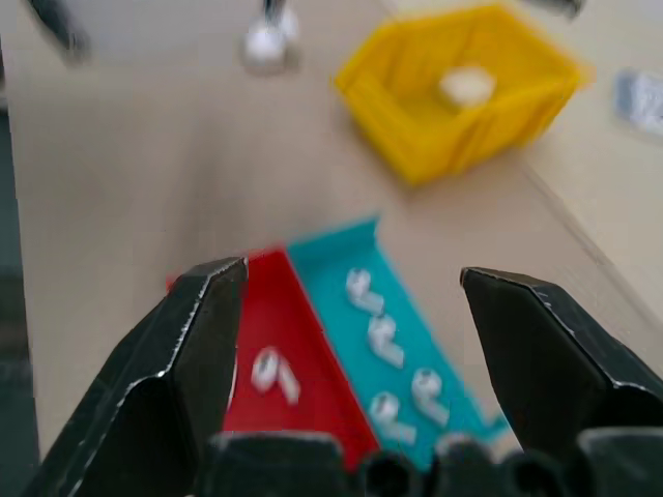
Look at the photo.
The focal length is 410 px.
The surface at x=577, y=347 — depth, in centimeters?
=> The surface at x=577, y=347 sits about 6.2 cm away.
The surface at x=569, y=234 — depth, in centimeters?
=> The surface at x=569, y=234 sits about 34.6 cm away.
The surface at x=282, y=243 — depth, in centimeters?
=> The surface at x=282, y=243 sits about 29.3 cm away.
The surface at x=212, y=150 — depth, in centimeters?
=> The surface at x=212, y=150 sits about 33.4 cm away.
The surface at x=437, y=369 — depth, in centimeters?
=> The surface at x=437, y=369 sits about 25.8 cm away.
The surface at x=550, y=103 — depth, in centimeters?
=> The surface at x=550, y=103 sits about 33.9 cm away.
